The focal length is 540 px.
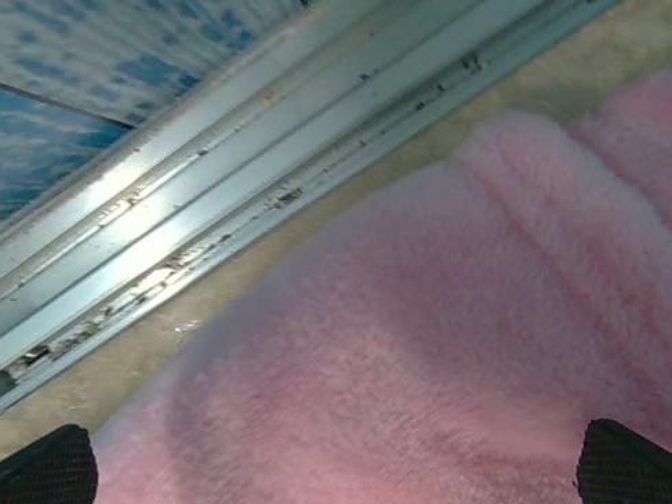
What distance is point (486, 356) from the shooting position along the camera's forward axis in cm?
10.3

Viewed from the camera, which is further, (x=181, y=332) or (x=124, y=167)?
(x=124, y=167)

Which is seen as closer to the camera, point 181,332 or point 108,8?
point 108,8

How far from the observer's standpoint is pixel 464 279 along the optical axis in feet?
0.35

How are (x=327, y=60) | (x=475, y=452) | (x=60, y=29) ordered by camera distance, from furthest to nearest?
(x=327, y=60) > (x=60, y=29) > (x=475, y=452)

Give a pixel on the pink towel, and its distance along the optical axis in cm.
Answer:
[440, 391], 10.3 cm

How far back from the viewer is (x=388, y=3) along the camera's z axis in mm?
176

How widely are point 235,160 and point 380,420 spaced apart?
0.11 metres

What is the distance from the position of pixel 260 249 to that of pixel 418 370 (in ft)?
0.21

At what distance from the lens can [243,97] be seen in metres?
0.18

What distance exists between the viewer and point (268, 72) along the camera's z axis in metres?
0.18

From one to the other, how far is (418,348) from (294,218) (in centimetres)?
6.0

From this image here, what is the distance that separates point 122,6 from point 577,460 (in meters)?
0.14

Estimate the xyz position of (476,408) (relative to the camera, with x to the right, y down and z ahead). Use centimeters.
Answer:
(2.7, 3.0, 10.2)

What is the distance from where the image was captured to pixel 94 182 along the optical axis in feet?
0.65

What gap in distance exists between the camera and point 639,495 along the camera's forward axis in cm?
7.6

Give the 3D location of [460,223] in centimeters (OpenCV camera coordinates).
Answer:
(2.5, -0.6, 10.7)

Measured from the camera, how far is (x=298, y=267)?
117mm
